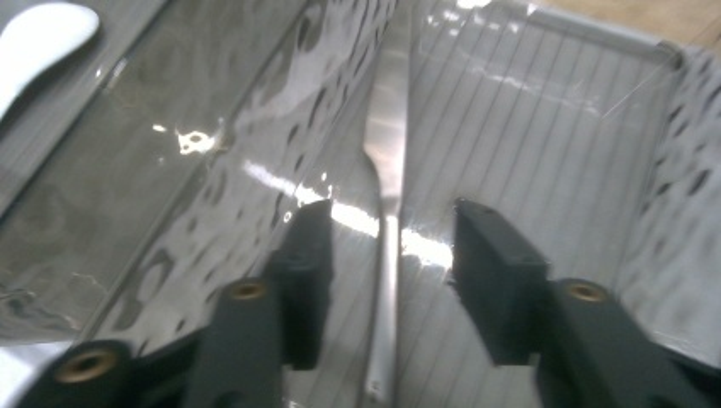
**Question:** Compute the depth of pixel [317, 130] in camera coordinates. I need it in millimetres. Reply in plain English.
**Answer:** Pixel [317, 130] is at a depth of 171 millimeters.

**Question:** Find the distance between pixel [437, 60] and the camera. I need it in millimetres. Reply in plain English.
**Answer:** In camera coordinates, pixel [437, 60] has a depth of 201 millimeters.

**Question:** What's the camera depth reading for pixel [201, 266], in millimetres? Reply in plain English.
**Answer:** The estimated depth of pixel [201, 266] from the camera is 129 millimeters.

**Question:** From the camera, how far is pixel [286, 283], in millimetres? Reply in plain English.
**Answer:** From where the picture was taken, pixel [286, 283] is about 73 millimeters away.

